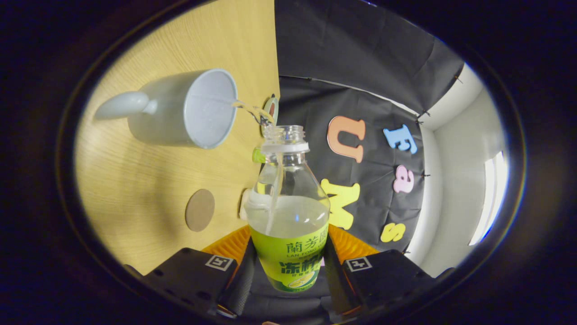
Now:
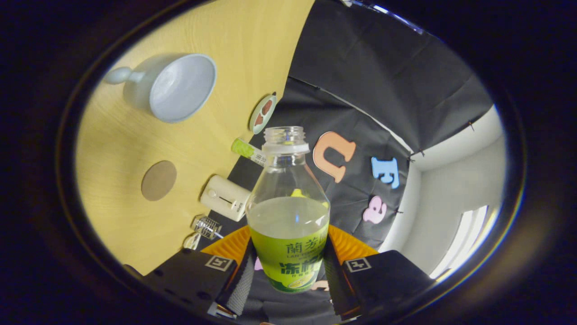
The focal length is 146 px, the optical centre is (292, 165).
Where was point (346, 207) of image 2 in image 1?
[375, 184]
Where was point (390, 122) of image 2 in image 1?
[387, 92]
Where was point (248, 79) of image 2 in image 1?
[245, 89]
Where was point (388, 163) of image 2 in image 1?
[400, 131]
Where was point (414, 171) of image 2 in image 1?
[426, 132]
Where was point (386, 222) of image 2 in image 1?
[417, 189]
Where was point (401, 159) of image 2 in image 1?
[410, 124]
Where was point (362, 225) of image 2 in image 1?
[396, 197]
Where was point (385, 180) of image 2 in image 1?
[403, 148]
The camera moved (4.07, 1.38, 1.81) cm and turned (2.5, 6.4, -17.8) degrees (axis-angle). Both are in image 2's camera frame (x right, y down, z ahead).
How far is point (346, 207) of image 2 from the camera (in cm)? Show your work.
Match in image 1: (375, 184)
Lens distortion: too large to triangulate
Estimated depth ~ 86.1 cm
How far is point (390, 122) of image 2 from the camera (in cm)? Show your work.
Match in image 1: (387, 92)
Lens distortion: too large to triangulate
Estimated depth ~ 91.4 cm
